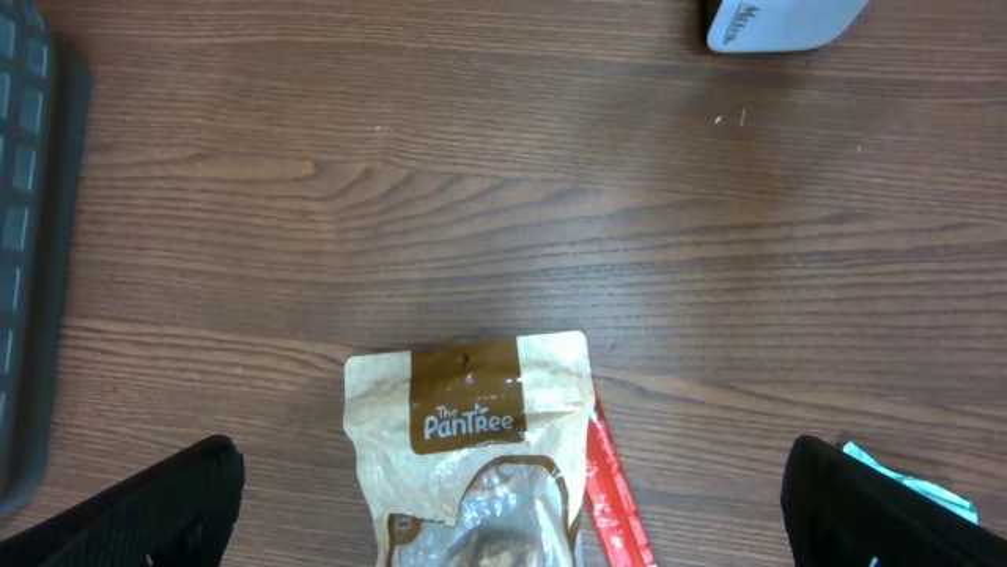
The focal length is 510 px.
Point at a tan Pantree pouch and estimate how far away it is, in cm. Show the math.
Location: (466, 416)
Endpoints: (356, 449), (584, 449)
Size in pixels = 584 - 356 = 228 px
True size ≈ 14.2 cm
Distance from the camera = focal length × true size / size in pixels = 510 × 14.2 / 228 = 31.8 cm
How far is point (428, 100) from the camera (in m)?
0.354
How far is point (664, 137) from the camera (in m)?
0.347
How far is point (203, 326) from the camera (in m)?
0.343
